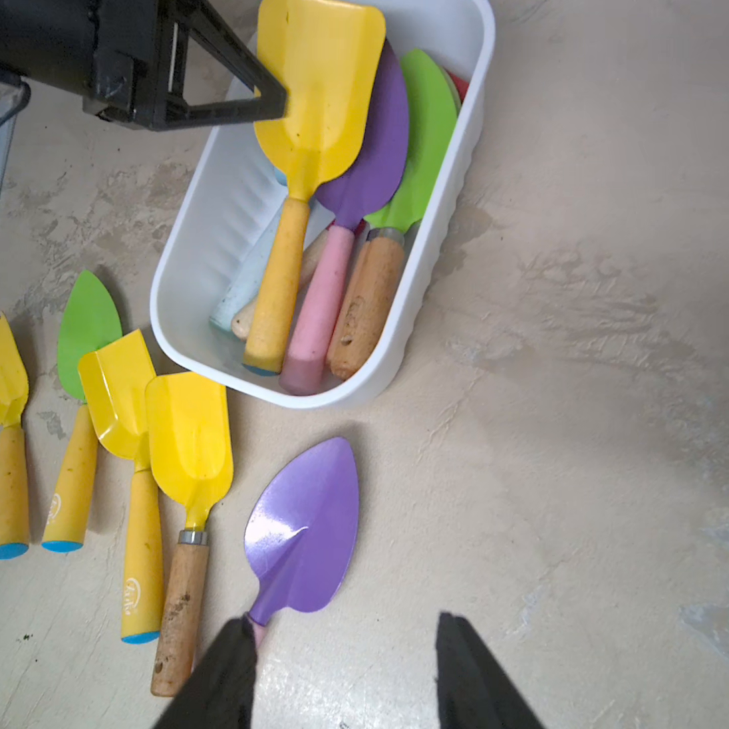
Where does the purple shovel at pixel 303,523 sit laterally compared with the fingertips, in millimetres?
left 26 mm
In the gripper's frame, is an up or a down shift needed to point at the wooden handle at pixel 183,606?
down
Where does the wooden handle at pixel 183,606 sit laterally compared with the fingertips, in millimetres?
left 100 mm
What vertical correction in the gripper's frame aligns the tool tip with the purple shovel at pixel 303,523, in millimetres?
down 109 mm
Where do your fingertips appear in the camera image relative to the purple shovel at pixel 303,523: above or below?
below
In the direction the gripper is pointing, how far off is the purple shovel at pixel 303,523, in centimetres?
approx. 15.7 cm
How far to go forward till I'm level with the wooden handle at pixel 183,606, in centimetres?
approx. 13.2 cm
